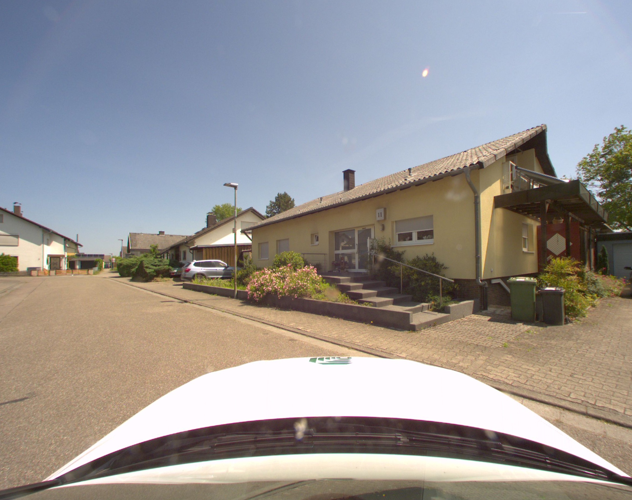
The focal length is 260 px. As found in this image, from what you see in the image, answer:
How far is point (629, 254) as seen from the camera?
12.5 metres

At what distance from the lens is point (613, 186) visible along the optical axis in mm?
31527

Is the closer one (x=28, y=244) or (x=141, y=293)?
(x=141, y=293)

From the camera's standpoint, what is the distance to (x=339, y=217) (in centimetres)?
1246

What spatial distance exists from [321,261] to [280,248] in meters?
4.72

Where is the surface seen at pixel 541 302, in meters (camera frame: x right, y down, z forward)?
(5.64, 1.29, 6.23)

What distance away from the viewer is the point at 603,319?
237 inches

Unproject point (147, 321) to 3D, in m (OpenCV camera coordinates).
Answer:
(-4.28, 1.80, 6.78)

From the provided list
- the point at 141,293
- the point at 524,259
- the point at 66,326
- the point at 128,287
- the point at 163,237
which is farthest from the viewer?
the point at 163,237

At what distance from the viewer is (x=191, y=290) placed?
1473cm

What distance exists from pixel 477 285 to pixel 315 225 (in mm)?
8400

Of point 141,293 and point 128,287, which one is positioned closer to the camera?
point 141,293

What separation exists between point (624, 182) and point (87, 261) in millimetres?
92193

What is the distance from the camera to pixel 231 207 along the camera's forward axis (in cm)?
7902

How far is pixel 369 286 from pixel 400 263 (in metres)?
1.81

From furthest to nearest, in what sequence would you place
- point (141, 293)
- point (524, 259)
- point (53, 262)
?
1. point (53, 262)
2. point (141, 293)
3. point (524, 259)

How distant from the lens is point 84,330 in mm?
5981

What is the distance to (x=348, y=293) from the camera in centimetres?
764

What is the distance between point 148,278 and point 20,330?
57.0 ft

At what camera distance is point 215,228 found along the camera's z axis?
24.8 m

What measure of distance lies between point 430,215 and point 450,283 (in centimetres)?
241

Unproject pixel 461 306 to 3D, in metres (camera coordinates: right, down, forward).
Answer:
(3.93, 1.50, 6.79)

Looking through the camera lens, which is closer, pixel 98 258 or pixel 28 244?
pixel 28 244
